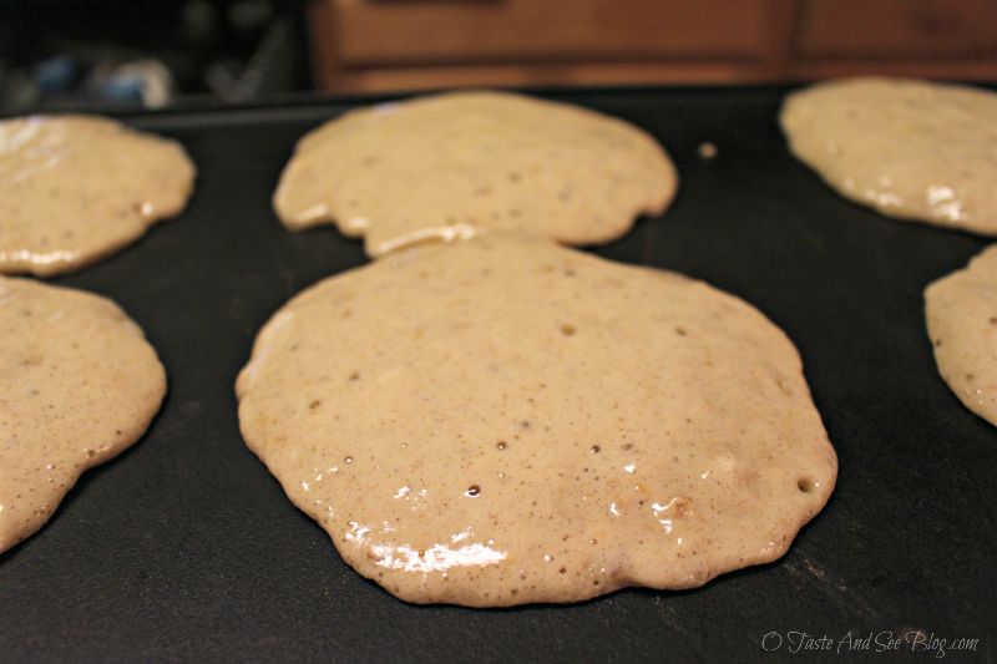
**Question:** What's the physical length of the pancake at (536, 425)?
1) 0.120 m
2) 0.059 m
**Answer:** 1

